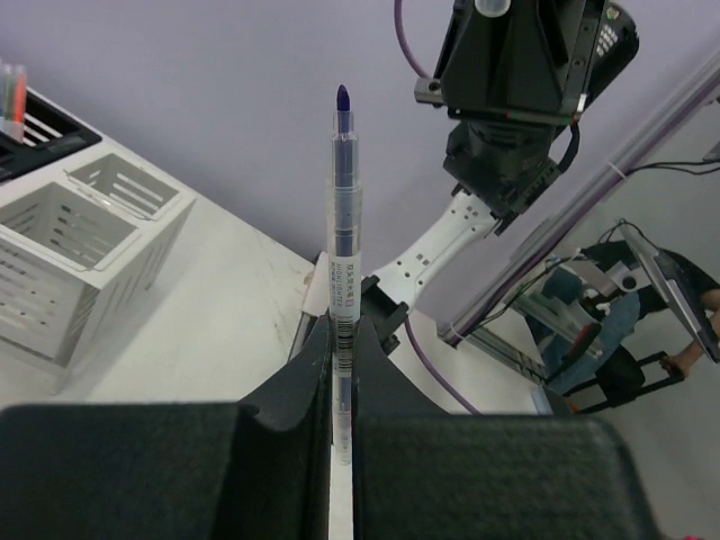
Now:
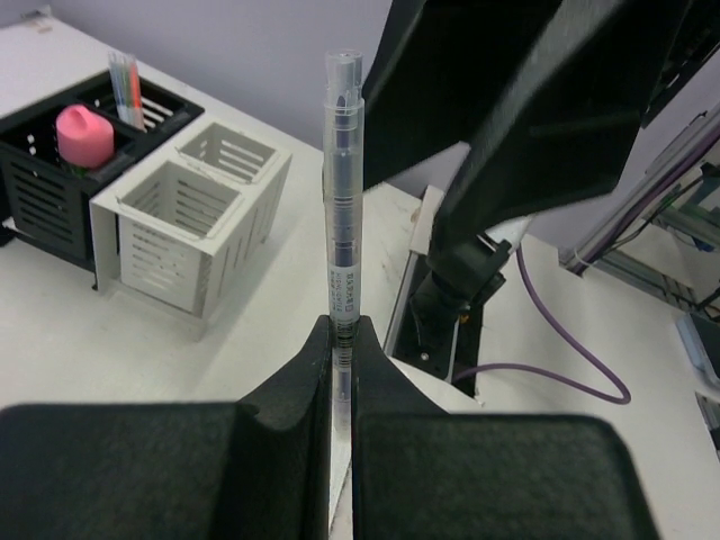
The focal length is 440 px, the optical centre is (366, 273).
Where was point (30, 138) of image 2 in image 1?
out of view
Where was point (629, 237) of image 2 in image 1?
[493, 317]
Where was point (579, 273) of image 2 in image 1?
[454, 346]
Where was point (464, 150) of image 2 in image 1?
hidden
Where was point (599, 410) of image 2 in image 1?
hidden
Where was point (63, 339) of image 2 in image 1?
out of view
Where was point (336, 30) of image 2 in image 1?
[248, 94]
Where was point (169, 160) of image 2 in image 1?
[55, 181]
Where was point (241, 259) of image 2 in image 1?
[123, 302]
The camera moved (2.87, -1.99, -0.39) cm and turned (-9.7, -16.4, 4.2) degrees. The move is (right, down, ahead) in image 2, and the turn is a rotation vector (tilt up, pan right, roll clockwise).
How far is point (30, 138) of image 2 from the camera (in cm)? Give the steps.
Same point in image 1: out of view, so can't triangulate
Depth ≈ 38.7 cm
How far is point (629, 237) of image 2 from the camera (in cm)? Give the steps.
Same point in image 1: (493, 317)
Lens distortion: small
With the camera's turn undone = (493, 317) rotated by (9.7, 16.4, -4.2) degrees = (647, 227)
Disparity in x = 647 - 629 = 18 px
Pixels from centre = 647 - 366 = 281 px
Depth = (focal length * move right - pixels from centre * move ahead) / disparity = (440 * 2.87 - 281 * (-0.39)) / 18 = (1262.8 - (-109.59)) / 18 = 1372.39 / 18 = 76.2 cm
